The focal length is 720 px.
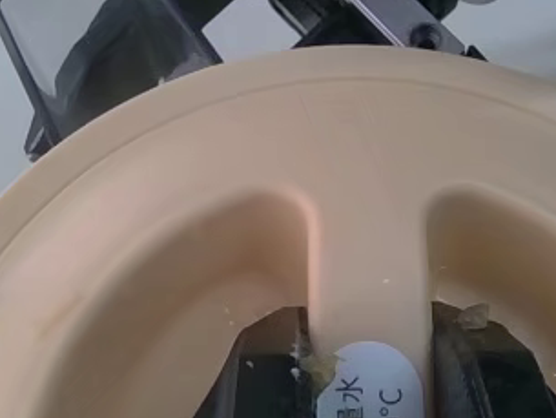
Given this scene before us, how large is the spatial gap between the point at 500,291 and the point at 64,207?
67 millimetres

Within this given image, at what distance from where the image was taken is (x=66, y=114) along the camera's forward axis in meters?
0.16

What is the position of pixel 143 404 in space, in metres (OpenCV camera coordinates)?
(-0.021, 0.031, 0.110)

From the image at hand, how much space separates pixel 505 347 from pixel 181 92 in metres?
0.06

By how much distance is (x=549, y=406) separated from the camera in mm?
69

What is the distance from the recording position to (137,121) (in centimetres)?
11.1

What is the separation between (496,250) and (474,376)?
38 millimetres

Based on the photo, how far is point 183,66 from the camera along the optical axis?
0.16 metres

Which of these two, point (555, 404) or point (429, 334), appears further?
point (429, 334)

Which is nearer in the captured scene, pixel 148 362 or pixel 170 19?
pixel 148 362

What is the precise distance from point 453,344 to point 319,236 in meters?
0.03

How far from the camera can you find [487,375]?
74 mm

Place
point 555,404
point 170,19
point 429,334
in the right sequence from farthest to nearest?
point 170,19 → point 429,334 → point 555,404

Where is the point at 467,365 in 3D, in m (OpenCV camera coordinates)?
(0.020, 0.017, 0.076)

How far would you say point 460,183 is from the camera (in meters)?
0.10

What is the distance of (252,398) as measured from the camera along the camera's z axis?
0.233 ft

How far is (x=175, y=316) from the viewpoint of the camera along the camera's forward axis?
0.11 meters

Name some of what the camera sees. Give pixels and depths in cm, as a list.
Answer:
- cream lid [369,243]: 9.8 cm
